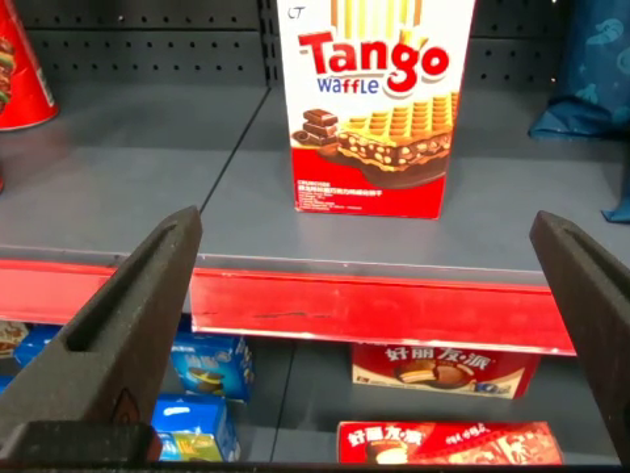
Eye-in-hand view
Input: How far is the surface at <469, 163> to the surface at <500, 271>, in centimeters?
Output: Straight line: 13 cm.
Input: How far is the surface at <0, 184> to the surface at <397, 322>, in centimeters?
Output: Straight line: 32 cm.
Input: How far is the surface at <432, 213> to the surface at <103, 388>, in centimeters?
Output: Straight line: 26 cm.
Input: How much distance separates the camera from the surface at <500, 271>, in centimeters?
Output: Its depth is about 25 cm.
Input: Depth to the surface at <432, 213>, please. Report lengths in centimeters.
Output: That's 30 cm.
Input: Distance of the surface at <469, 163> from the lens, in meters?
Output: I'd say 0.35 m.
